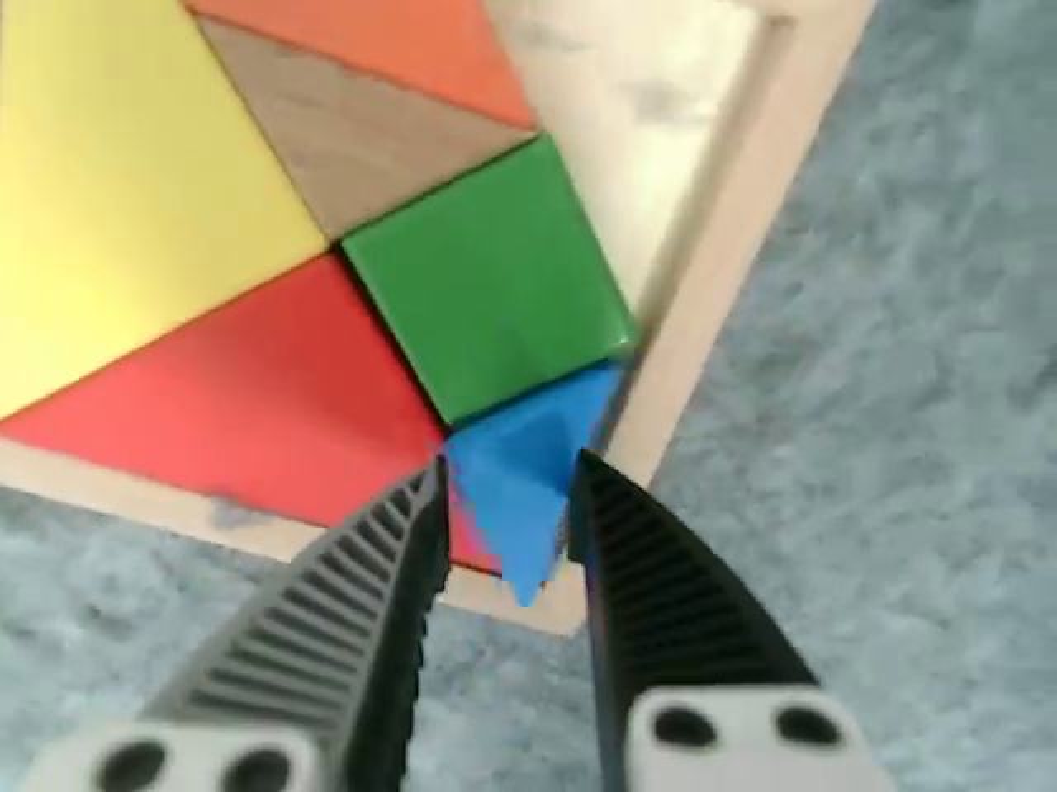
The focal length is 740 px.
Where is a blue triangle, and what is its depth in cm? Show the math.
Pixel: (512, 457)
Opposite edges: (450, 440), (569, 484)
Size in the image = sqrt((569 - 450)**2 + (484 - 440)**2) = 127 px
Physical size ~ 2.1 cm
Distance = focal length * physical size / size in the image = 740 * 2.1 / 127 = 12.2 cm
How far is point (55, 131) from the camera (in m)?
0.105
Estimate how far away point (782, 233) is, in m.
0.117
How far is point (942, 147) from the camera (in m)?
0.112
